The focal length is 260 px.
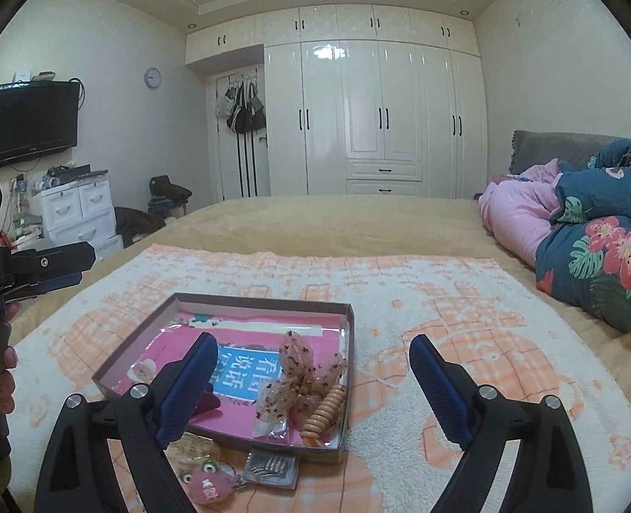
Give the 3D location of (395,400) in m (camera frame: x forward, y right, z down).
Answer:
(0.242, 0.087, 0.153)

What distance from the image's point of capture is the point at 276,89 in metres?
2.297

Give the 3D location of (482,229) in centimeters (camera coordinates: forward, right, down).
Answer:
(91.5, 68.6, -11.9)

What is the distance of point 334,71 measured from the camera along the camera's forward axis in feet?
7.101

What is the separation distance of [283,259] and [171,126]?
262.0 centimetres

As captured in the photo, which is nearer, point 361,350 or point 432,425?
point 432,425

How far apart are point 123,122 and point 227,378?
2.405m

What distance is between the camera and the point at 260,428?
0.674 feet

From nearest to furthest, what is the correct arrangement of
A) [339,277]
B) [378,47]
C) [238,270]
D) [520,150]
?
[339,277] → [238,270] → [520,150] → [378,47]

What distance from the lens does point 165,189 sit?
2.093 metres

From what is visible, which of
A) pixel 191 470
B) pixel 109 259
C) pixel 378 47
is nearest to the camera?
pixel 191 470

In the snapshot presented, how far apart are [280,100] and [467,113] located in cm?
196.1

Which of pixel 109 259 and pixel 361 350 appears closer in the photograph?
pixel 361 350

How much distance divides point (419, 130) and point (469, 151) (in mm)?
592

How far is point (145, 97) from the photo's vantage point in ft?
5.754

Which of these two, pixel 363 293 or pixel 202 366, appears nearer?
pixel 202 366

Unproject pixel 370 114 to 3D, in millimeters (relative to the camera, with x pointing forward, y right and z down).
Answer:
(2300, 548, -1413)

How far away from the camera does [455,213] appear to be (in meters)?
1.191

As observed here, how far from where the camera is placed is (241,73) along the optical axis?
2675 mm

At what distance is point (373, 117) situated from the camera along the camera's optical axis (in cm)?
230.2

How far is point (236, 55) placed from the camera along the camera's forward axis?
7.450 feet

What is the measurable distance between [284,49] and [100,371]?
2991 millimetres

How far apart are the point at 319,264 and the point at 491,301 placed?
1.218 ft
